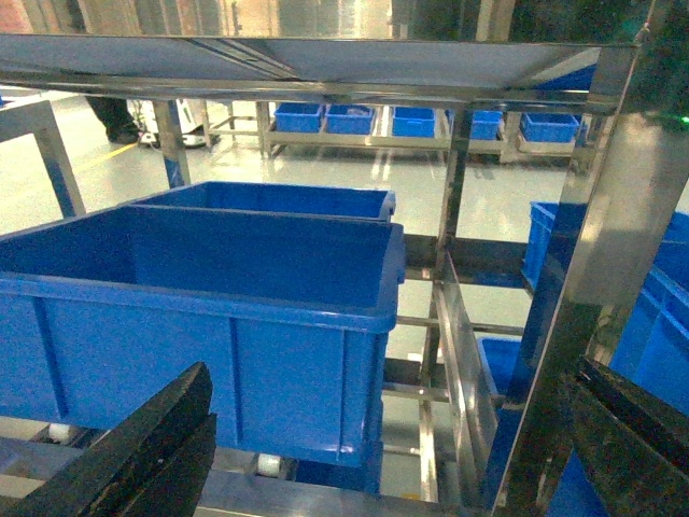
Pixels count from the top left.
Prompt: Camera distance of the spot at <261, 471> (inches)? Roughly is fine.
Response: 17 in

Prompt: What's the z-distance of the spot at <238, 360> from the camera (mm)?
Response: 388 mm

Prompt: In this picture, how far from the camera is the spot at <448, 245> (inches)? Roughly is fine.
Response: 41 in

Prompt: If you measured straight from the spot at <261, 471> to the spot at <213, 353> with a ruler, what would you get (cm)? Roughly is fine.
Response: 13 cm

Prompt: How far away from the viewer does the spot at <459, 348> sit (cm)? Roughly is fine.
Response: 68 cm

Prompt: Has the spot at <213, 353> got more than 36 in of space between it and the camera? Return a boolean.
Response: false

